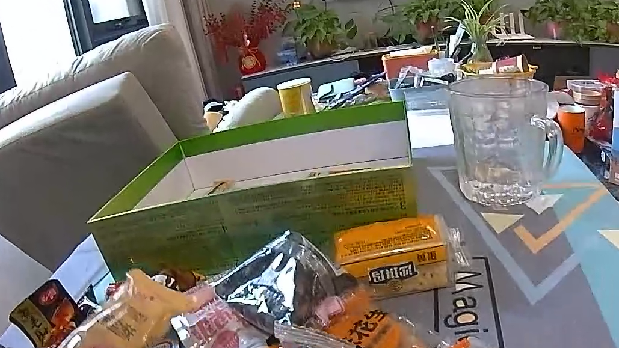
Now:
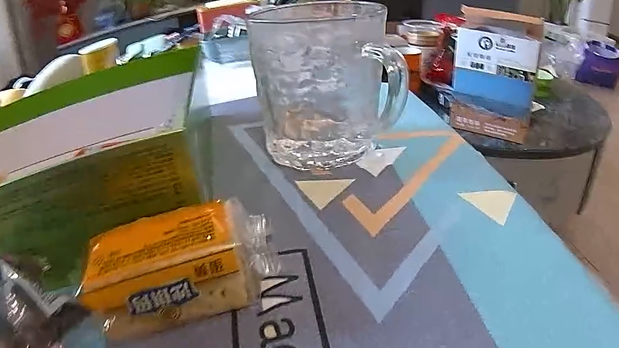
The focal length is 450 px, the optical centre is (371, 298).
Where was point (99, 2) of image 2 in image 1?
[281, 39]
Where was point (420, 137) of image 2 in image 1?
[574, 187]
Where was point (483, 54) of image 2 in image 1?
out of view
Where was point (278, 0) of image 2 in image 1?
[455, 53]
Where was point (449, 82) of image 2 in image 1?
[609, 140]
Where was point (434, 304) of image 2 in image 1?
[570, 299]
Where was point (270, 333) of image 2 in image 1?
[460, 304]
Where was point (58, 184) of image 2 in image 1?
[317, 190]
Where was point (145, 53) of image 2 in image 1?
[335, 93]
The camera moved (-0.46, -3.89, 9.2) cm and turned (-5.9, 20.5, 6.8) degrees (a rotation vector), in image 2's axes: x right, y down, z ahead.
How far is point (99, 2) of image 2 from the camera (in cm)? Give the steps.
Match in image 1: (281, 39)
Lens distortion: too large to triangulate
Depth by eye ≈ 158.4 cm
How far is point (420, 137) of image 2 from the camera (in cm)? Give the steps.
Match in image 1: (574, 187)
Lens distortion: too large to triangulate
Depth by eye ≈ 30.5 cm
